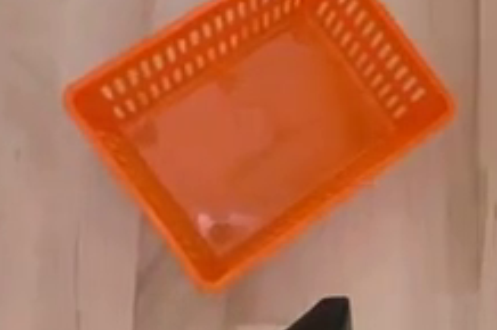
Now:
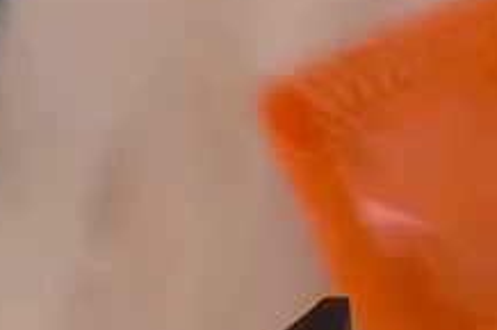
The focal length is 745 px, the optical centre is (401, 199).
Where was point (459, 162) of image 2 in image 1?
[219, 125]
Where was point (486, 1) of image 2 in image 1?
[213, 11]
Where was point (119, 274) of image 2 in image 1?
out of view
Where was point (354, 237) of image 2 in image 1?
[152, 185]
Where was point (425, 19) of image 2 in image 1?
[173, 28]
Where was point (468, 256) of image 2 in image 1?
[237, 188]
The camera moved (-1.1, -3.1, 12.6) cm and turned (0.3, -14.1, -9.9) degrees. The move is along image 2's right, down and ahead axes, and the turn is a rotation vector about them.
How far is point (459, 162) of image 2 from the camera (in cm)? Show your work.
Match in image 1: (219, 125)
Lens distortion: small
Without the rotation = (219, 125) rotated by (-0.3, 14.1, 9.9) degrees = (420, 117)
Shift in y = 117 - 162 = -45 px
Pixels from centre = 117 - 199 = -82 px
Depth = (focal length × move down - pixels from centre × move ahead) / shift = (745 × (-3.1) - (-82) × 12.6) / (-45) = (-2309.5 - (-1033.2)) / (-45) = -1276.3 / (-45) = 28.4 cm
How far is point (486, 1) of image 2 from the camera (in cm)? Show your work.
Match in image 1: (213, 11)
Lens distortion: small
Without the rotation = (213, 11) rotated by (-0.3, 14.1, 9.9) degrees = (433, 7)
Shift in x = 433 - 486 = -53 px
Pixels from centre = 433 - 401 = 32 px
Depth = (focal length × move right - pixels from centre × move ahead) / shift = (745 × (-1.1) - 32 × 12.6) / (-53) = (-819.5 - 403.2) / (-53) = -1222.7 / (-53) = 23.1 cm
